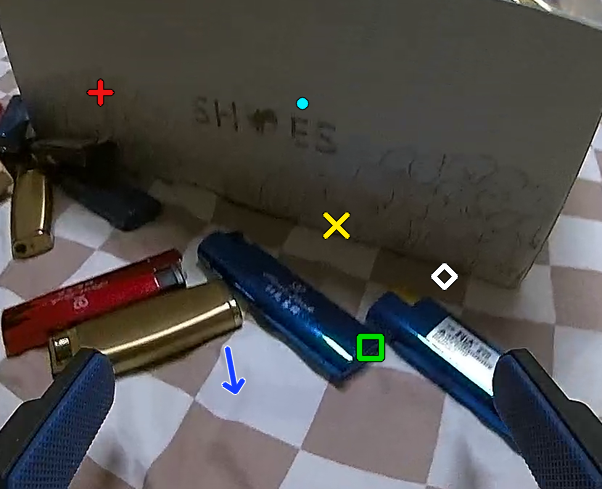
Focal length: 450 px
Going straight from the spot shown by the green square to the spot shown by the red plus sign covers 17 cm.
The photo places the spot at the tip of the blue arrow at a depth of 14 cm.
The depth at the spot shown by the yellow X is 19 cm.
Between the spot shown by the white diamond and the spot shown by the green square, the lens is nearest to the spot shown by the green square.
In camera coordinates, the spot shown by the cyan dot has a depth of 16 cm.
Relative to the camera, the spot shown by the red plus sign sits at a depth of 20 cm.
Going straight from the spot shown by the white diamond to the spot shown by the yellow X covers 5 cm.
